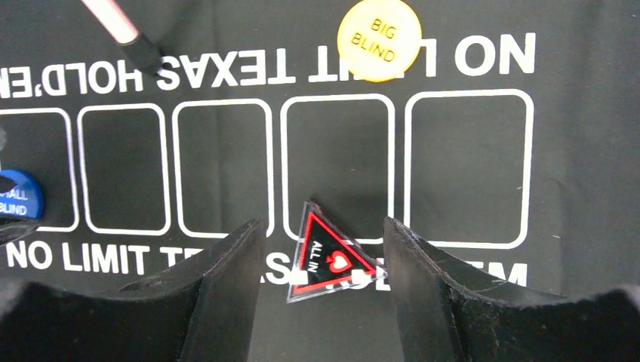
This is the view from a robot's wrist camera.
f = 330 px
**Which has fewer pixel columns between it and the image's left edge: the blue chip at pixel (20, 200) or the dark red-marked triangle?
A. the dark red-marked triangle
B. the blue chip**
B. the blue chip

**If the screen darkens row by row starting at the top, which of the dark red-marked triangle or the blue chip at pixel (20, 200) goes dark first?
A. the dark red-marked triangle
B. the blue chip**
B. the blue chip

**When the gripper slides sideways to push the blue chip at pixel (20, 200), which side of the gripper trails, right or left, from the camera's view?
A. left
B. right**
B. right

